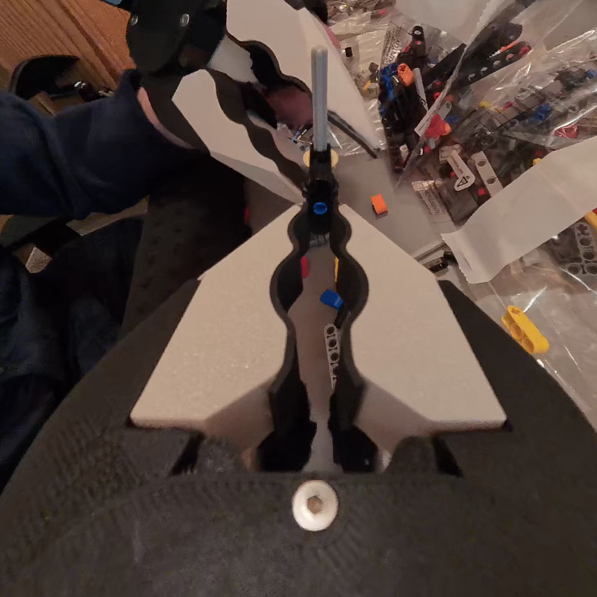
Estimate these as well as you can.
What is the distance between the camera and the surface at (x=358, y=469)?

7.5 in.

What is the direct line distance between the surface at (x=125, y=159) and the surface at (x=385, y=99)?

9.3 in.

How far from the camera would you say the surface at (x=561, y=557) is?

1.9 in.

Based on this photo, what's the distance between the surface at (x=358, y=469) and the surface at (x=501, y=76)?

9.8 in.

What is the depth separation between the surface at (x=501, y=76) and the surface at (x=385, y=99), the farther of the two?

1.4 in.

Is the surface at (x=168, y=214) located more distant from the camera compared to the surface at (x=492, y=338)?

Yes.

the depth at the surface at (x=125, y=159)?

13.3 in.

